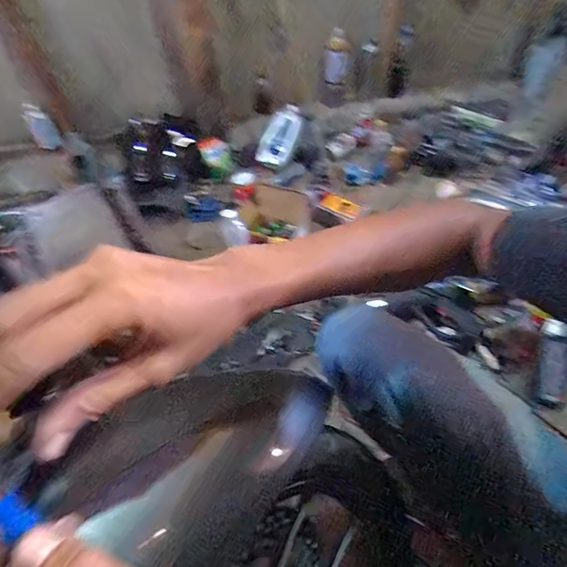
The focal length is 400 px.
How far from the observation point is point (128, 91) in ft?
5.195

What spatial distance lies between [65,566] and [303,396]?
14.15 inches

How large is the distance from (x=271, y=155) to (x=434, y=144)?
0.565 m

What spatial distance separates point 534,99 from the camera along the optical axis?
1324 mm

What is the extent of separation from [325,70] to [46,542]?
1594mm

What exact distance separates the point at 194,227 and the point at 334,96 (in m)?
0.786

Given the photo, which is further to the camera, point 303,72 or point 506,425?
point 303,72

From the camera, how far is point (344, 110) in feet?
5.134

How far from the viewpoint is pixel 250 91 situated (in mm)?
1547

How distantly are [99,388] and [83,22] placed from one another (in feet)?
5.402

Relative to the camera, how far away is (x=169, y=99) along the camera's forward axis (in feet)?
5.184

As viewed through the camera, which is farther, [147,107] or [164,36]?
[147,107]

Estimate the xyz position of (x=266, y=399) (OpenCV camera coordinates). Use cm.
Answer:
(-2.2, 14.6, 50.2)

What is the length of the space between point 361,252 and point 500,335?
0.674 metres

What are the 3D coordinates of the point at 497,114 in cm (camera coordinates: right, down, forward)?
(77.8, -61.2, 144.1)

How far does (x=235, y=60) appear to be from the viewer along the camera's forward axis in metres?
1.463

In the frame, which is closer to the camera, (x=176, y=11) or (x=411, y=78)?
(x=176, y=11)

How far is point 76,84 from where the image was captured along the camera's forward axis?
152.8 centimetres

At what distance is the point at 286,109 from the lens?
1534 millimetres

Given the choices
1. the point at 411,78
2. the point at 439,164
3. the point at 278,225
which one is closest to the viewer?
the point at 278,225

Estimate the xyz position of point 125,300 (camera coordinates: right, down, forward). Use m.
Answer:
(-0.077, 0.008, 0.194)

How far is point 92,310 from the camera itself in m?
0.185

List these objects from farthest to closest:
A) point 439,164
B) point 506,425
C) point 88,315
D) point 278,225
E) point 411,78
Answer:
point 411,78 > point 439,164 > point 278,225 > point 506,425 > point 88,315
